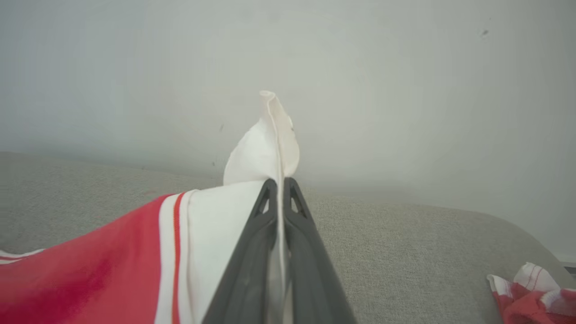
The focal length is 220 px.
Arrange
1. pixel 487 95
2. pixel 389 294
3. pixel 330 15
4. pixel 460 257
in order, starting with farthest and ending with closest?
1. pixel 487 95
2. pixel 330 15
3. pixel 460 257
4. pixel 389 294

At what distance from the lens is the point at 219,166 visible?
48.4cm

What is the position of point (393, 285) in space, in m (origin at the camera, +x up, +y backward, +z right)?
(-0.093, -0.186, 0.090)

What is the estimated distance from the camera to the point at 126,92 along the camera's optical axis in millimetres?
395

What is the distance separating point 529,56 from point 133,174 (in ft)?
1.940

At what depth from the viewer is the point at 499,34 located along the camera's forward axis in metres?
0.291

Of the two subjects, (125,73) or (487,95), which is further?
(125,73)

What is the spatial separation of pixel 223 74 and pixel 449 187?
0.502 meters

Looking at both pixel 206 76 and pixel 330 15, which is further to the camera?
pixel 206 76

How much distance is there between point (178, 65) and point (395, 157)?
1.387 feet

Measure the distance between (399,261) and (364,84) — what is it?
27.2 cm

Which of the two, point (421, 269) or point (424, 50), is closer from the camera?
point (421, 269)

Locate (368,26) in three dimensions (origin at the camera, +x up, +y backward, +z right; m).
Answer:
(0.212, -0.303, 0.112)

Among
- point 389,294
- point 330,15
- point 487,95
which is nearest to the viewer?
point 389,294

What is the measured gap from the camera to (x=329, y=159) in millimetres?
444

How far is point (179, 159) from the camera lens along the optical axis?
482 millimetres

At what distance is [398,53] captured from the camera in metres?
0.320

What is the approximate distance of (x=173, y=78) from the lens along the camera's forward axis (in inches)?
14.66

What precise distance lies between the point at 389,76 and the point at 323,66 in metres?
0.104

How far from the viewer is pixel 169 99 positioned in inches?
15.62

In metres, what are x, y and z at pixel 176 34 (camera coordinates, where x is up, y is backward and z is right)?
(0.219, -0.330, -0.171)

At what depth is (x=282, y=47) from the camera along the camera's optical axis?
32.9 centimetres

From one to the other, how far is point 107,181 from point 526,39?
1.994 feet
